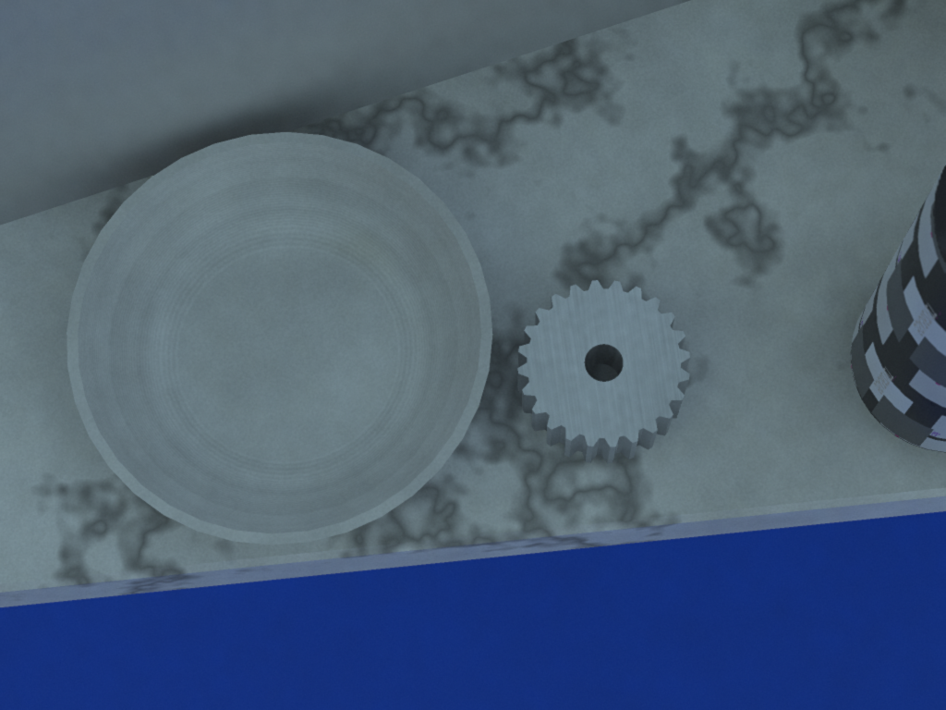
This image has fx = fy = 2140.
Q1. How far off is the surface at (45, 524) from whoever took this picture, in mm? Number only.
A1. 594

Q2. I want to know how far the gear at pixel (615, 344) is from the camera. Give it in mm. Number only.
A2. 581

Q3. nearer the camera? the surface at (327, 227) or the surface at (225, 586)
A3. surface at (327, 227)

Q4. How far is the surface at (433, 226) to the bowl at pixel (279, 338), in mm? Number only.
A4. 54

Q5. Given the bowl at pixel (279, 338) and the surface at (640, 690), return the one closer to the camera.
A5. bowl at pixel (279, 338)

Q6. What's the distance from my viewpoint to the surface at (258, 248), in mm? Number only.
A6. 608

Q7. What's the distance to the surface at (433, 226) from the camera position, in mm? Number only.
A7. 591

Q8. Is the separation between the surface at (645, 258) and the camera under 400 millimeters? (Y/N)
A8. N

